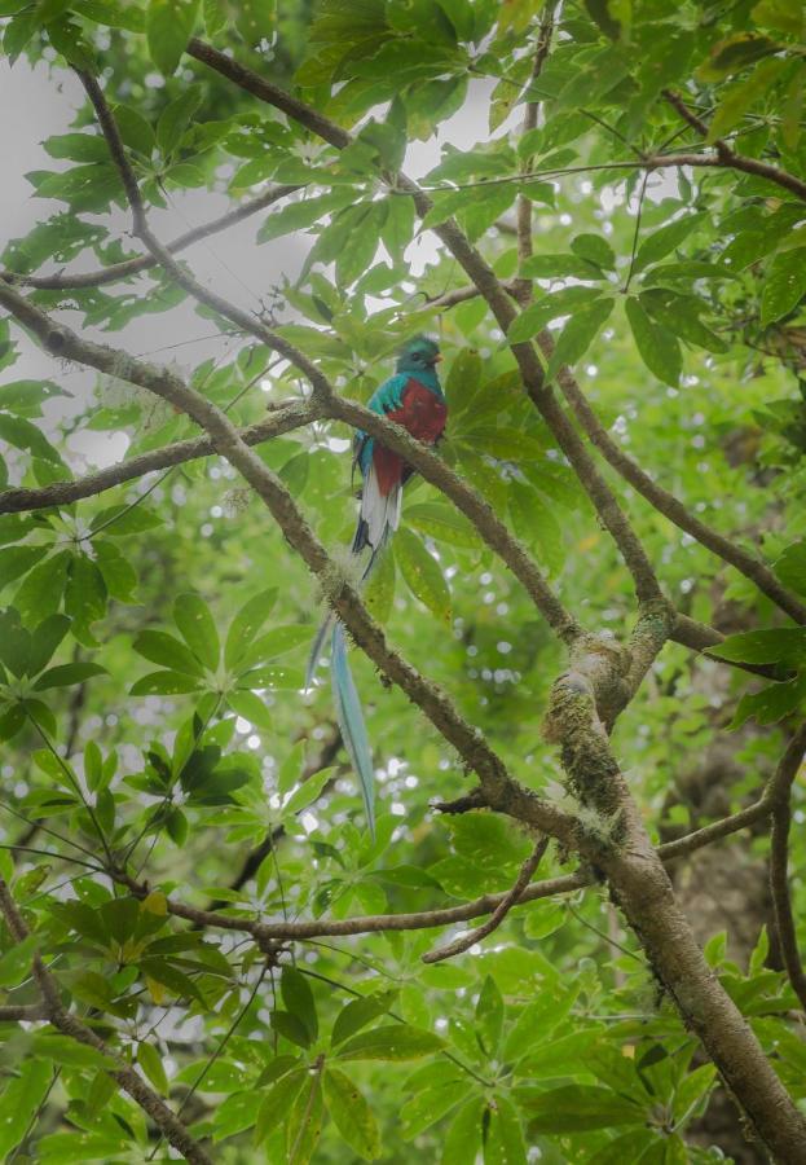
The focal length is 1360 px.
Work out how far the tree branch @ (494, 302) is from the camera's viewpoint. I need it in m. Round it.
2.2 metres
Which one is farther, camera-wise: the resplendent quetzal @ (381, 522) or point (615, 822)?
the resplendent quetzal @ (381, 522)
What's the z-distance of point (797, 474) from the camera, in m? Round it.
2.5 metres
Estimate how far from the lens point (89, 181) is. I need it in m. Round it.
1.9 metres
Distance of point (91, 598) from the lens, in m? Round it.
2.1 metres
